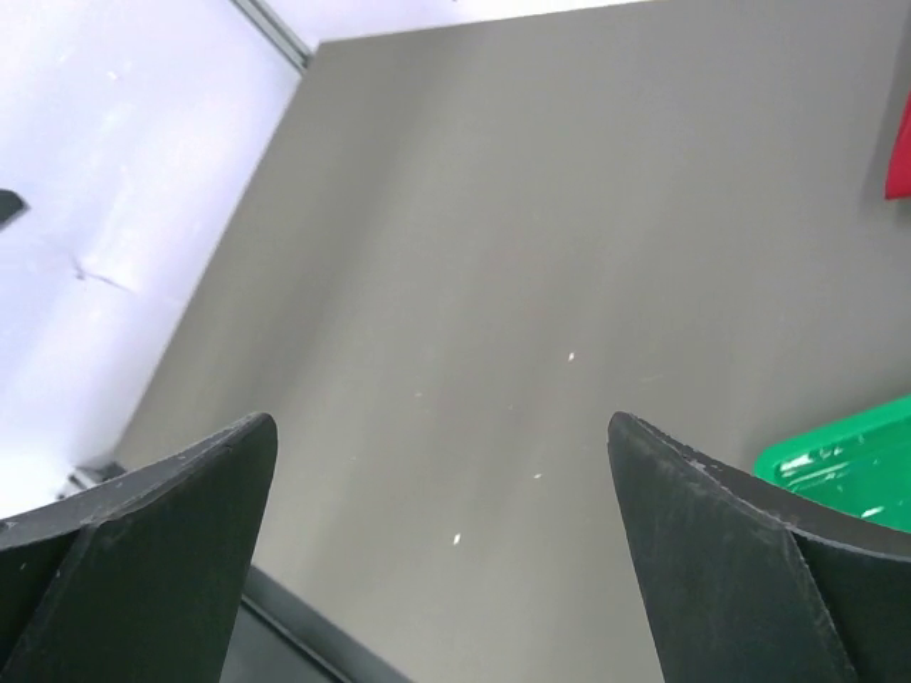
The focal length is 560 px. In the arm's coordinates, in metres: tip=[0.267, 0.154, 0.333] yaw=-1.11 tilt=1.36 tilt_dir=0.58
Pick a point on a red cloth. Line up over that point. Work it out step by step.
Red cloth: pixel (900, 167)
Going straight down, the gripper lands at: (651, 546)
Offset right in the image ≈ 0.209 m
Offset up in the image ≈ 0.228 m
Image right, in the arm's axes = (cos(yaw), sin(yaw)) = (cos(-1.11), sin(-1.11)) = (0.445, -0.896)
Image up, in the arm's axes = (-sin(yaw), cos(yaw)) = (0.896, 0.445)
Move = offset right * image right + offset up * image up = 0.209 * (0.445, -0.896) + 0.228 * (0.896, 0.445) = (0.297, -0.086) m
Target = tip + move = (0.267, 0.154) + (0.297, -0.086) = (0.564, 0.068) m
Distance to move = sqrt(0.297^2 + (-0.086)^2) = 0.309 m
Already lined up (within 0.02 m)? 0.309 >= 0.02, so no
